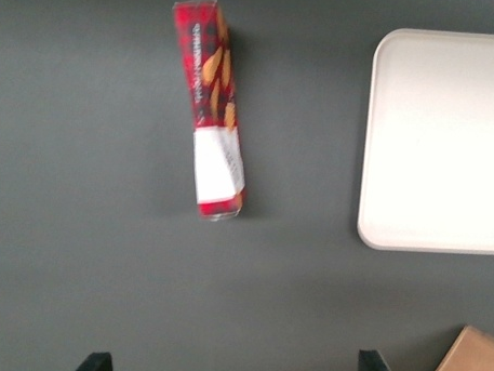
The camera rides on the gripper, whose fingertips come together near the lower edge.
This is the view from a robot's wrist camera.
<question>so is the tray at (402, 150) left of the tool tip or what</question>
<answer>No.</answer>
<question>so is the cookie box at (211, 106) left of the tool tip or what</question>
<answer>Yes.</answer>
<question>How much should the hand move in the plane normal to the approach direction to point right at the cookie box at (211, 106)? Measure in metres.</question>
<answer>The gripper should go 0.040 m to the left and 0.123 m up.</answer>
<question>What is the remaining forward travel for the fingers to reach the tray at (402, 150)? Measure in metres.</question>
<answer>About 0.384 m, forward only.</answer>
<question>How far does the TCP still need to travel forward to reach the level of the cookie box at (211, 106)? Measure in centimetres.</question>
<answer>About 29.1 cm.</answer>
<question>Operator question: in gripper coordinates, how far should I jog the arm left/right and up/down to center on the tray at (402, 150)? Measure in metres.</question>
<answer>In the tool frame, pointing the fingers straight at the tray at (402, 150) calls for a shift of 0.191 m to the right and 0.078 m up.</answer>
